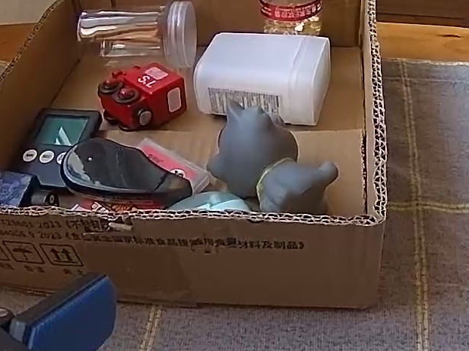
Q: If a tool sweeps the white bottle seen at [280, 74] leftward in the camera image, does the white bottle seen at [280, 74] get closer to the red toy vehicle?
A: Yes.
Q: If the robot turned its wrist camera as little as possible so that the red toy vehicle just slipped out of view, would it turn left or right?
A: Right.
